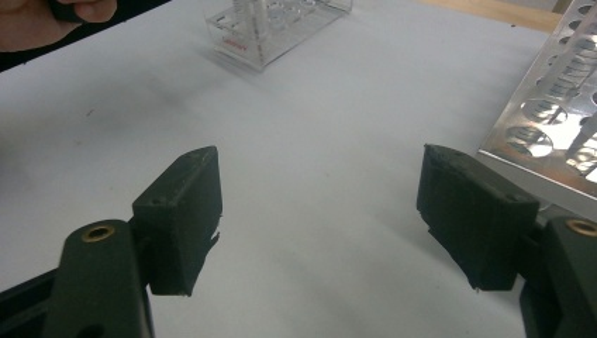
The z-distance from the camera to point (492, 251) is 2.9 inches.
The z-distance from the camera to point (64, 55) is 14.0 inches.
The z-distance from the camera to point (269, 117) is 10.4 inches.
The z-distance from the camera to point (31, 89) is 12.4 inches.
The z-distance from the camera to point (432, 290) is 6.6 inches.
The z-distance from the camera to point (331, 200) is 8.2 inches.
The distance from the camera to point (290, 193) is 8.4 inches.
